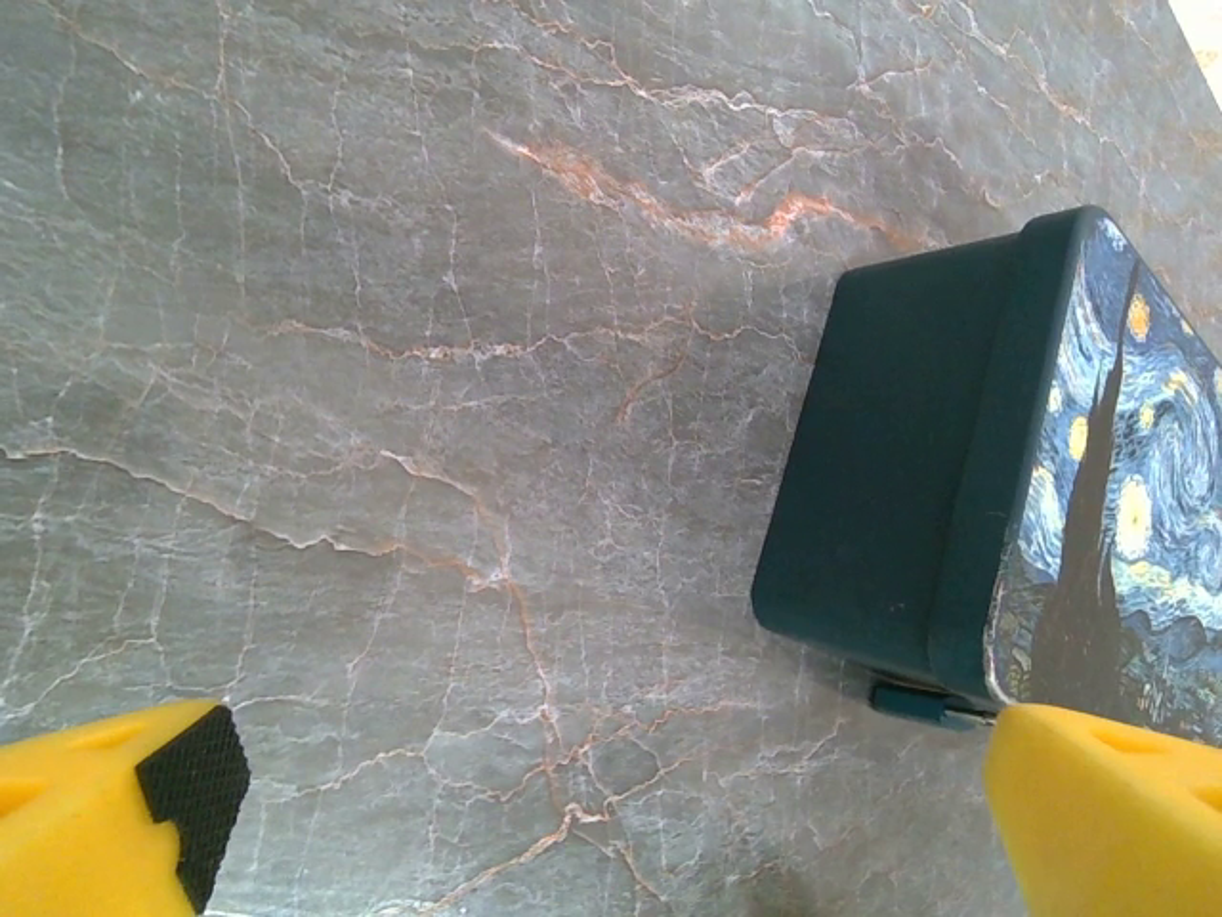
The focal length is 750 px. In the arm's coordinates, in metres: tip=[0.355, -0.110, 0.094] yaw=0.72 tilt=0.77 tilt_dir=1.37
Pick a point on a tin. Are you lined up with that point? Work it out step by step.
Tin: at (917, 480)
Spot straight below the gripper: (375, 622)
Error right in the picture ≈ 0.124 m
Error up in the picture ≈ 0.027 m
Picture right, in the arm's axes = (cos(yaw), sin(yaw)) = (cos(0.72), sin(0.72)) = (0.752, 0.659)
Picture up, in the arm's axes = (-sin(yaw), cos(yaw)) = (-0.659, 0.752)
Move = error right × picture right + error up × picture up = 0.124 × (0.752, 0.659) + 0.027 × (-0.659, 0.752) = (0.075, 0.102) m
New position = tip + move = (0.355, -0.110) + (0.075, 0.102) = (0.430, -0.008) m
Length of the move = √(0.075² + 0.102²) = 0.127 m
Lined up (within 0.02 m)? 0.127 ≥ 0.02, so no
